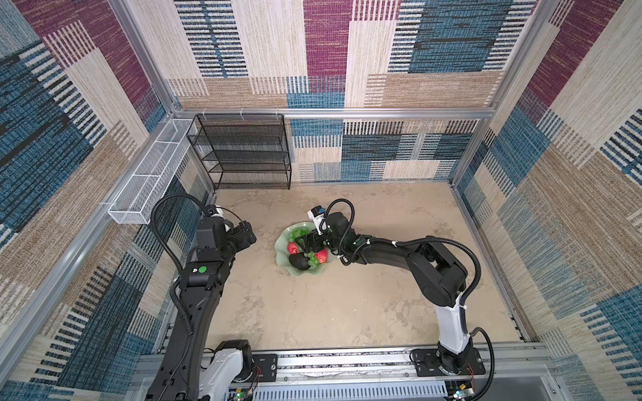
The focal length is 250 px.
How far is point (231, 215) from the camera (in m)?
1.120
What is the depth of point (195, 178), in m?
1.136
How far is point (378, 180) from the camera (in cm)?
127.8
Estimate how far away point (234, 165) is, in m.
1.185
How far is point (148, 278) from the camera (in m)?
0.822
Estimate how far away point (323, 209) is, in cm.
83.2
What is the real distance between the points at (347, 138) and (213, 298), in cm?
82.2
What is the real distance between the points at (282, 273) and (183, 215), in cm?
47.6
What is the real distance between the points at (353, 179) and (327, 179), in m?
0.133
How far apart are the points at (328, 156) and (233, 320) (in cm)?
75.9
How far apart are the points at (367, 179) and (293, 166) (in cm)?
37.7
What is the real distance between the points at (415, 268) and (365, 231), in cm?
52.3
